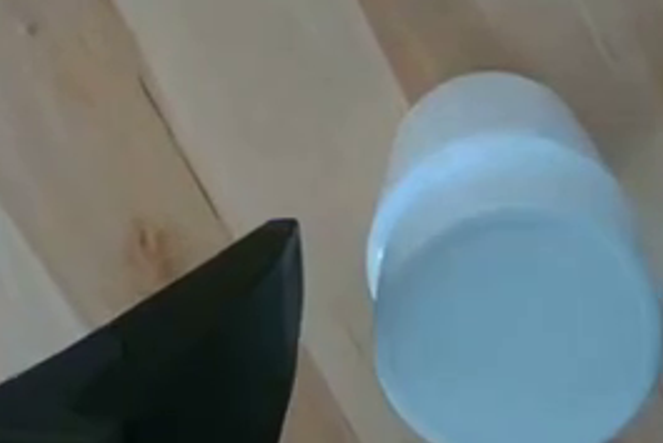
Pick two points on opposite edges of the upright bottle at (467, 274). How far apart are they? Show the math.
Real span ≈ 3.4 cm
Endpoints: (369, 285), (643, 256)
Span in pixels = √((643 − 369)² + (285 − 256)²) = 276 px
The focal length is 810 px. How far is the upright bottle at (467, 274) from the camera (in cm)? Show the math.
Depth = focal length × real span / span in pixels = 810 × 3.4 / 276 = 10.0 cm
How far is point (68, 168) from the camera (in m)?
0.170
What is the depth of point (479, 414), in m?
0.102
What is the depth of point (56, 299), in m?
0.177
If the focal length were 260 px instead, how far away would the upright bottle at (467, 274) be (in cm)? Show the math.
Depth = focal length × real span / span in pixels = 260 × 3.4 / 276 = 3.2 cm
